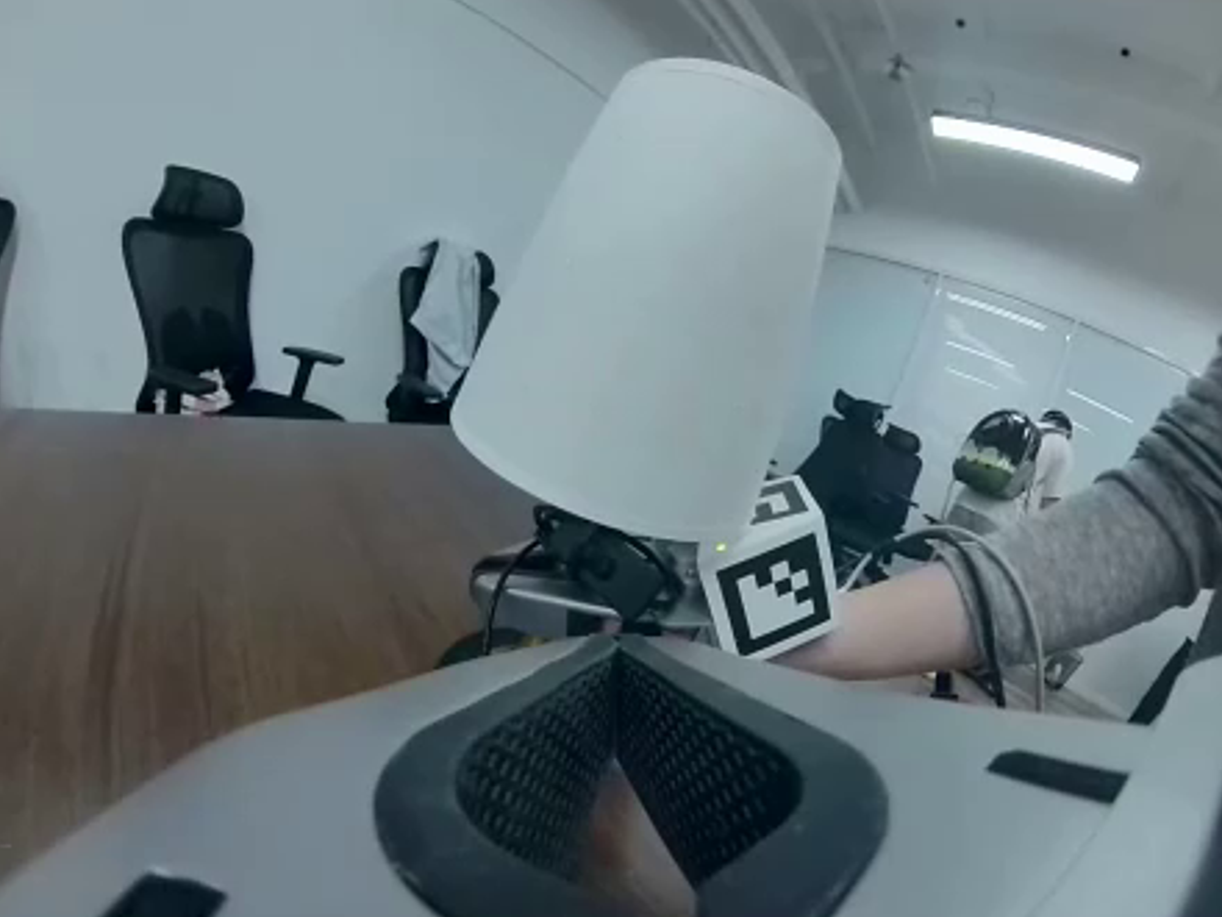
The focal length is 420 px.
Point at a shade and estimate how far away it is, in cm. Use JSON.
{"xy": [640, 362], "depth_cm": 13.4}
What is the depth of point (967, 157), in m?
2.375
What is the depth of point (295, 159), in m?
1.151
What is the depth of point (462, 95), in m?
1.425
